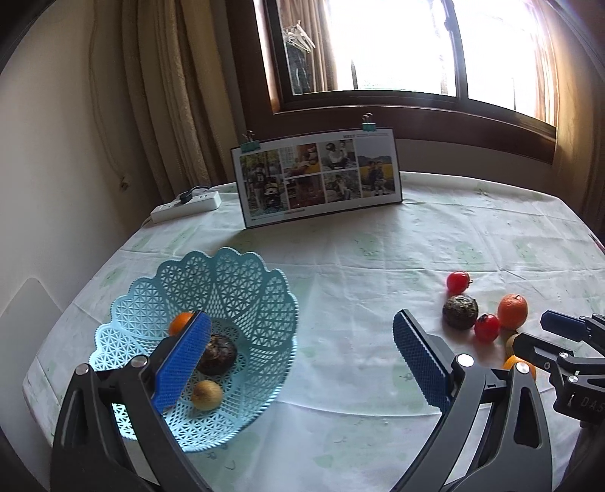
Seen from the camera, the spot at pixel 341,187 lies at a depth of 39.1 cm.
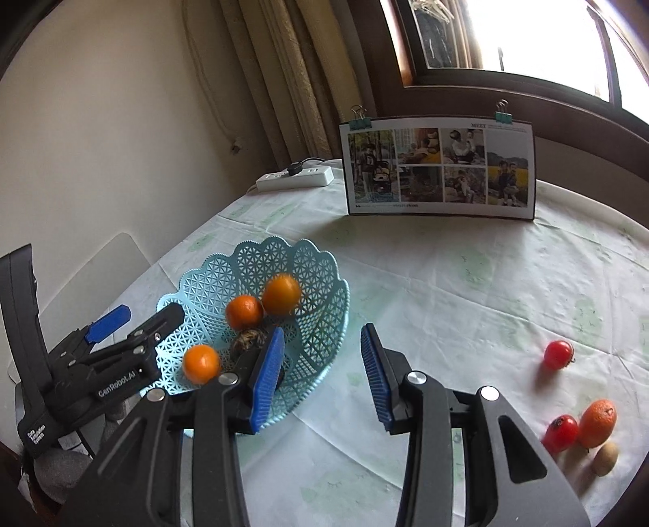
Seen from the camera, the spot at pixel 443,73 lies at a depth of 54.7 cm.
